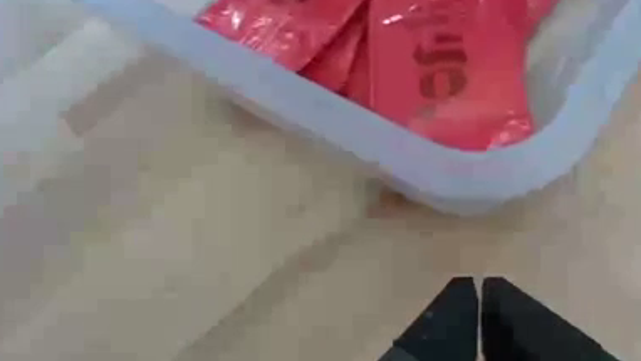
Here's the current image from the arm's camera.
pixel (x=603, y=15) depth value: 0.190 metres.
depth to pixel (x=366, y=104): 0.185 metres.
measured depth of pixel (x=84, y=341): 0.179 metres.
pixel (x=363, y=202) range from camera: 0.180 metres.
distance from camera to pixel (x=334, y=318): 0.166 metres.
